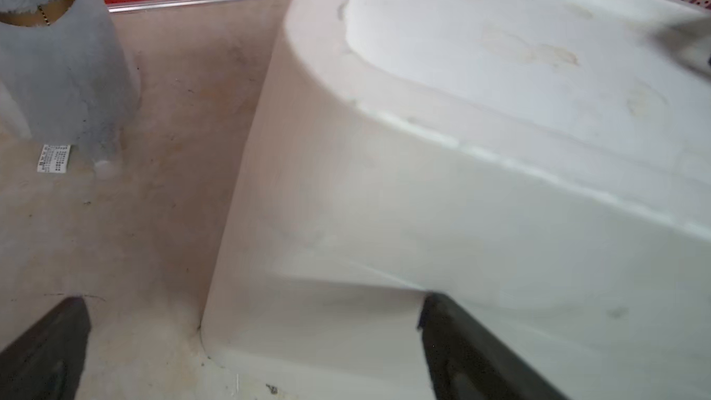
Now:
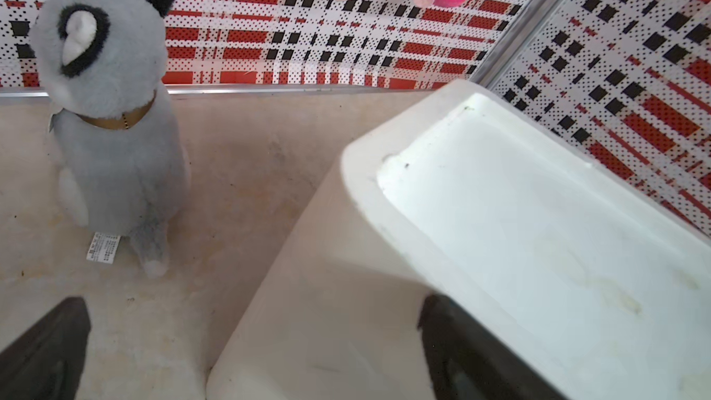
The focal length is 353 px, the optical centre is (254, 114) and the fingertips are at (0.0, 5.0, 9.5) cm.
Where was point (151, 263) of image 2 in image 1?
[101, 163]
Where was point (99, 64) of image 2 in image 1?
out of view
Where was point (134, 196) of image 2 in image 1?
[71, 98]
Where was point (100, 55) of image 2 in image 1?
out of view
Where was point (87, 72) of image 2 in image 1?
out of view
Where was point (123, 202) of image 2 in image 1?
[62, 107]
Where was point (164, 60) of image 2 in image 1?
out of view
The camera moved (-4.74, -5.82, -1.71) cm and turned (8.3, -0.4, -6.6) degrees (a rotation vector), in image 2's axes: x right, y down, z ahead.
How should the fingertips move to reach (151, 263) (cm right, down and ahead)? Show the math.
Match in image 1: (101, 163)
Lens distortion: small, but non-square pixels can throw off triangulation
Depth ≈ 32.4 cm
Right of the camera ≈ -9.4 cm
Down from the camera ≈ 12.8 cm
Offset = (right, down, depth) - fingertips = (-9.4, 12.8, 32.4) - (0.0, 5.0, 9.5) = (-9.4, 7.8, 22.9) cm
Would the fingertips close on that exact spot? no
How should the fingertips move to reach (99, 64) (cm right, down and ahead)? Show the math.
Match in image 1: out of view, so can't triangulate
Depth ≈ 26.4 cm
Right of the camera ≈ -11.6 cm
Down from the camera ≈ -3.5 cm
Offset = (right, down, depth) - fingertips = (-11.6, -3.5, 26.4) - (0.0, 5.0, 9.5) = (-11.6, -8.5, 16.9) cm
Would the fingertips close on that exact spot? no
